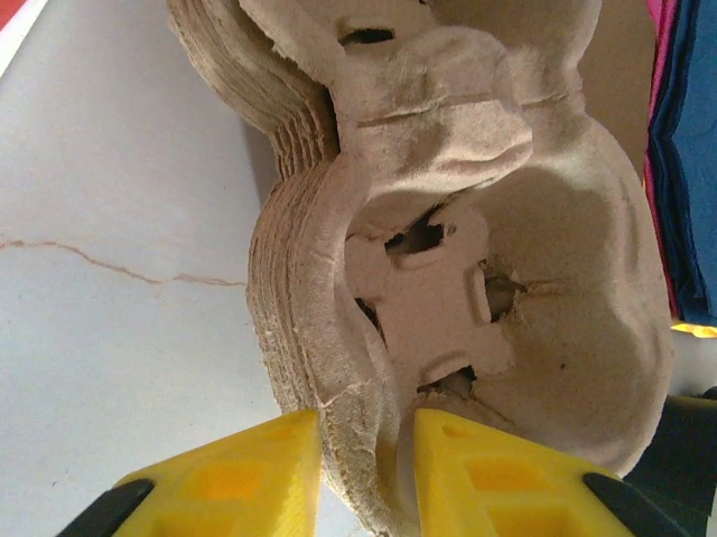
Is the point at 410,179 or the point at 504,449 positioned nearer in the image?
the point at 504,449

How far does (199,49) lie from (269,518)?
9.3 cm

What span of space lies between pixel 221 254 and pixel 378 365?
0.278ft

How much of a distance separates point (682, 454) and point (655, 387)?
0.045 meters

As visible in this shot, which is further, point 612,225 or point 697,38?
point 697,38

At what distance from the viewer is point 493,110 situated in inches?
3.88

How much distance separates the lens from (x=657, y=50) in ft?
0.624

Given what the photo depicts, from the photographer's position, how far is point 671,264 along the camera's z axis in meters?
0.176

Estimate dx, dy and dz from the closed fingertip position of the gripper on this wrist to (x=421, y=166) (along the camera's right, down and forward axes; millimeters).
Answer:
(12, -57, 2)

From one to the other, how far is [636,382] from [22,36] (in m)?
0.201

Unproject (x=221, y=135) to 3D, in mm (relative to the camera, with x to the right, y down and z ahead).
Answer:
(-48, -46, 152)

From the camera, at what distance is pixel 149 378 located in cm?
13.9

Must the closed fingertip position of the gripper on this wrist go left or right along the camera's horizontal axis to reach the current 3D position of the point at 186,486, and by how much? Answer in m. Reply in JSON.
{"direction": "left", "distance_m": 0.026}

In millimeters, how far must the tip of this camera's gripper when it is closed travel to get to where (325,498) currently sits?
95

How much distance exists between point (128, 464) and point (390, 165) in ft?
0.401

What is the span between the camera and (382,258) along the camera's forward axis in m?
0.131

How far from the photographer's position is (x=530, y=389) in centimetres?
13.7

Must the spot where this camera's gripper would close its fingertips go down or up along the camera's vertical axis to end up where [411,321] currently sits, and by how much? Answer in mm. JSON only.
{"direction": "up", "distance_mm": 18}

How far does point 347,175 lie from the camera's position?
85 millimetres

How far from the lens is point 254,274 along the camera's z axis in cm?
10.1

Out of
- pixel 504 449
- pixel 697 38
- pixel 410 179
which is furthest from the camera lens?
pixel 697 38

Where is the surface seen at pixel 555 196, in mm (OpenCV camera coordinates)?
(55, -20, 124)

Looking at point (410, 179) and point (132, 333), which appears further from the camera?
point (132, 333)

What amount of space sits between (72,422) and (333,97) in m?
0.120

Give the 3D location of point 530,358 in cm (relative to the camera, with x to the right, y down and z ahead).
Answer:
(5.6, 3.0, 14.3)

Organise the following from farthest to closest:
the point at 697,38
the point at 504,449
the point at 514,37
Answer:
the point at 697,38, the point at 514,37, the point at 504,449

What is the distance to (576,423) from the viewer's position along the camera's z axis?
125 mm
